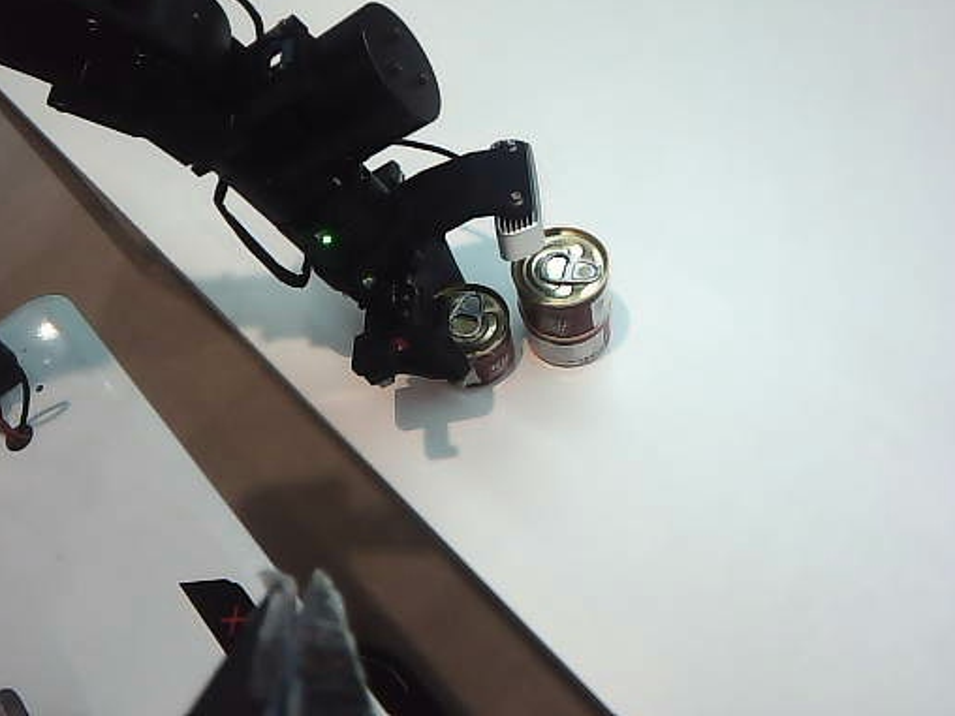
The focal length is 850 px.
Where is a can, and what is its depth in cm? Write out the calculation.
Pixel: (474, 311)
Opposite edges: (468, 284), (493, 381)
Apparent span = sqrt((493 - 468)^2 + (381 - 284)^2) = 100 px
Physical span ≈ 6.1 cm
Distance from the camera = focal length * physical span / apparent span = 850 * 6.1 / 100 = 51.9 cm
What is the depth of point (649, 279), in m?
0.545
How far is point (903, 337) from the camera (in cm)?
48.5
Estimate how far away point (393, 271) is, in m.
0.451
